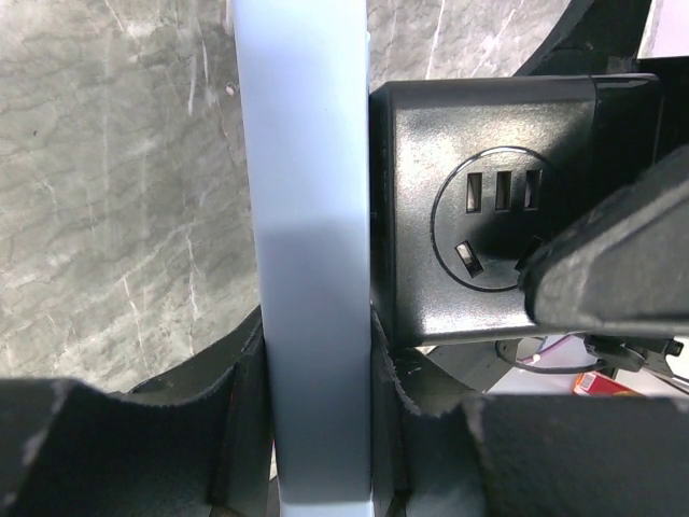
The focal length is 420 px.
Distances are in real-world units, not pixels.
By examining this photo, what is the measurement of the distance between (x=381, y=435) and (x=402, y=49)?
0.778 feet

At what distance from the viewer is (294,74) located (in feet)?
0.276

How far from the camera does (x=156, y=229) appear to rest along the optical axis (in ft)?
0.639

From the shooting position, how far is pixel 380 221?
102mm

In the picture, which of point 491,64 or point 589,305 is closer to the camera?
point 589,305

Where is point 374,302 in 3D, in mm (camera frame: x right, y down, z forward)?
(9, 11, 116)

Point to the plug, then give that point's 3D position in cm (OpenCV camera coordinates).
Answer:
(307,215), at (-0.8, -1.0, 9.3)

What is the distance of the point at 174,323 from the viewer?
21.5 cm

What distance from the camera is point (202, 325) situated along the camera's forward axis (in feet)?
0.741

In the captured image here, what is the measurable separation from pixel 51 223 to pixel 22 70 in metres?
0.056

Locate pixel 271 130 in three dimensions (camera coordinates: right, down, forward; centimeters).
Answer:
(-1.5, -2.7, 8.7)

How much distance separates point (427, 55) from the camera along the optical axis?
27.4 cm

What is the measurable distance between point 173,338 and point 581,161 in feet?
0.651

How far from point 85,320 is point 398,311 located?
154 millimetres

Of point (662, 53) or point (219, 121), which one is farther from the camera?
point (662, 53)

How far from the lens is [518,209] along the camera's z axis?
0.302 ft

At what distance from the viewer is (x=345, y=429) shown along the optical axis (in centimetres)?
10.7
